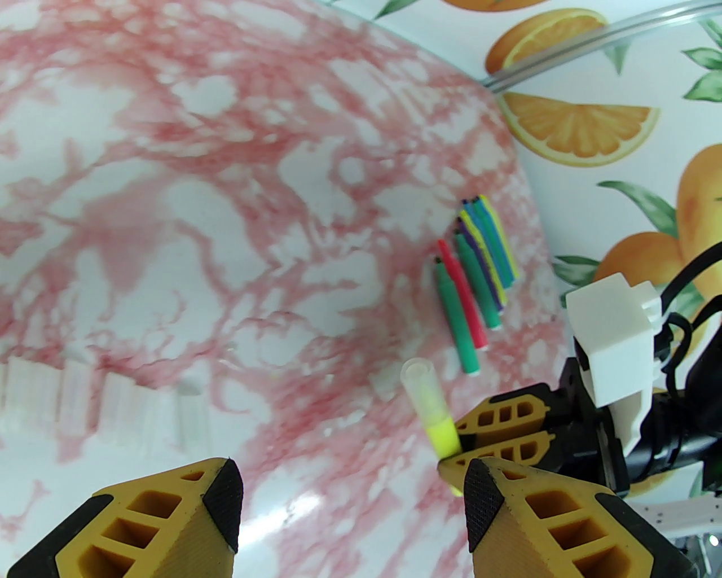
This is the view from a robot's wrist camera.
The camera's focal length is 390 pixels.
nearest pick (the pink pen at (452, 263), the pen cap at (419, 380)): The pen cap.
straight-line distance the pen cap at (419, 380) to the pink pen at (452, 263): 22 centimeters.
